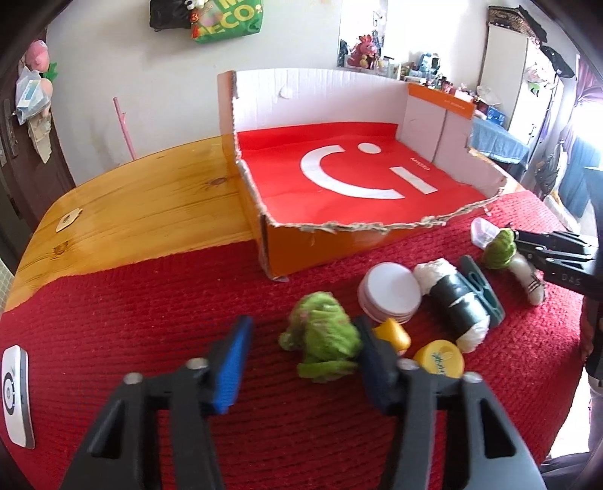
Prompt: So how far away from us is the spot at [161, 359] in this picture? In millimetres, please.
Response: approximately 106 mm

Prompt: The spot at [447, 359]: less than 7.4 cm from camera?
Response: no

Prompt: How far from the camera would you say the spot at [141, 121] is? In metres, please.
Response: approximately 0.867 m

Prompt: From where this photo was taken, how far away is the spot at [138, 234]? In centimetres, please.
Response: approximately 17.6 cm

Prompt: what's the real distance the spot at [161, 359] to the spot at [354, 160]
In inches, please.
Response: approximately 10.9 in

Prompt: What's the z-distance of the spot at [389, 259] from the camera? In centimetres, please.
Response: approximately 15.9 cm

